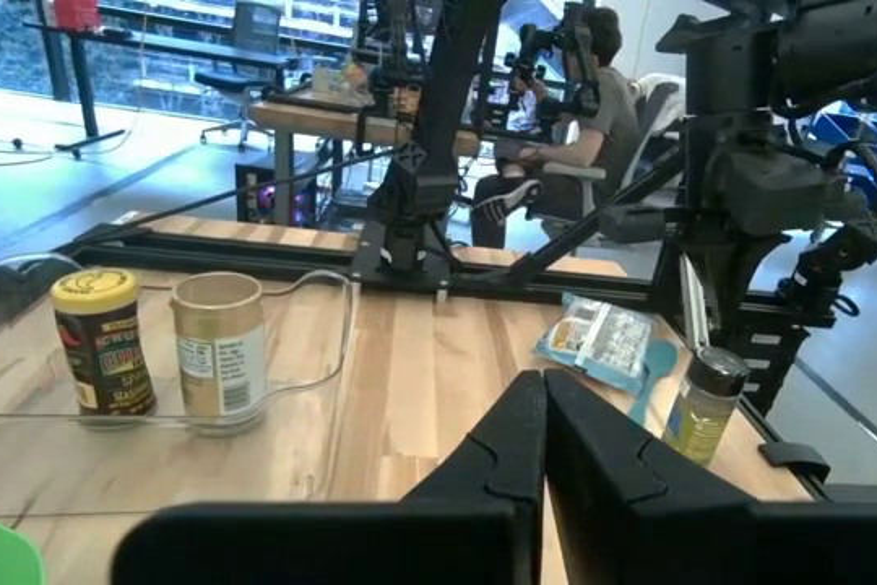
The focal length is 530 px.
(1) Estimate the blue packet's real width, not how big it looks in the image.
Solution: Approximately 9.9 cm.
(2) Before I do anything, I need to know how wide the dark cap is.
Solution: Approximately 4.3 cm.
(3) The blue packet or the dark cap: which one is nearer the camera?
Solution: The dark cap.
